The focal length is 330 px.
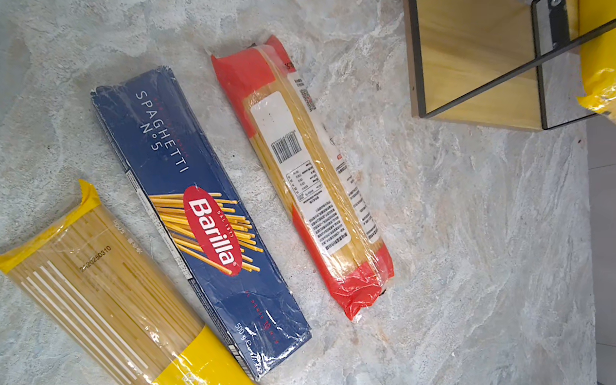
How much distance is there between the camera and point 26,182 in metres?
0.25

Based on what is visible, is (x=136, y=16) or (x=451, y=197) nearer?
(x=136, y=16)

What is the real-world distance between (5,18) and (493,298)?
65.9 centimetres

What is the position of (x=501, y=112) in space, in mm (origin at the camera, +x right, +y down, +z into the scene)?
(319, -120, 581)

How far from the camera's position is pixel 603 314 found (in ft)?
2.25

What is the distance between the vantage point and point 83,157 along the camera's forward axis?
10.73 inches

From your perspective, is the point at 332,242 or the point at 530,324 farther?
the point at 530,324

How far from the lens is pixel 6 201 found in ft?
0.79

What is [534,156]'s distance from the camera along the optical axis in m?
0.63

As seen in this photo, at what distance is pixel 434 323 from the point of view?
449 millimetres

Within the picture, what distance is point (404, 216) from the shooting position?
1.483ft

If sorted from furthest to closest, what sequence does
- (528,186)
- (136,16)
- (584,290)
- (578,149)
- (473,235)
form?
(578,149)
(584,290)
(528,186)
(473,235)
(136,16)

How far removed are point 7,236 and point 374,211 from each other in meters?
0.37

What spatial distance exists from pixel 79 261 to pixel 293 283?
20.4 centimetres

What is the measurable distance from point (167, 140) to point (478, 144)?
47.9cm

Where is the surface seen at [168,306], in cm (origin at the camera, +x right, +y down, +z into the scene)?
(-11.9, 9.2, 26.3)

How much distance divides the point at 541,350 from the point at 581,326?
0.14 metres

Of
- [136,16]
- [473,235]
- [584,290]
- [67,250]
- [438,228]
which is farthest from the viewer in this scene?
[584,290]

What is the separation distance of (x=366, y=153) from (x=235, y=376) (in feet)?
0.96

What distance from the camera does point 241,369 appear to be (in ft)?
0.95

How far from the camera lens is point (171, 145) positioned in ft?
0.91

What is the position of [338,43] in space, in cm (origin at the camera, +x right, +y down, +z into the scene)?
(3.6, -17.2, 43.5)
